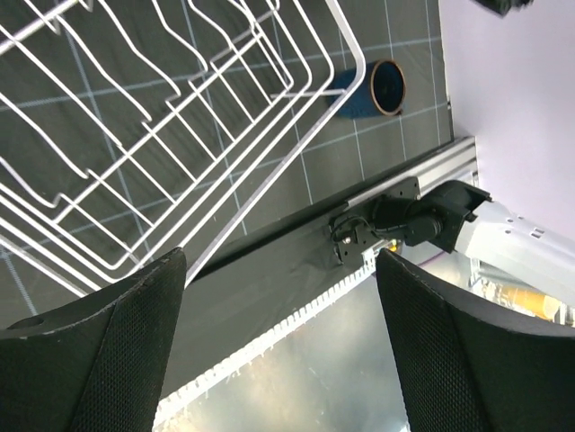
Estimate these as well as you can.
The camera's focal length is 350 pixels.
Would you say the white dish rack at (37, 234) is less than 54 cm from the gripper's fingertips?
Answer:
Yes
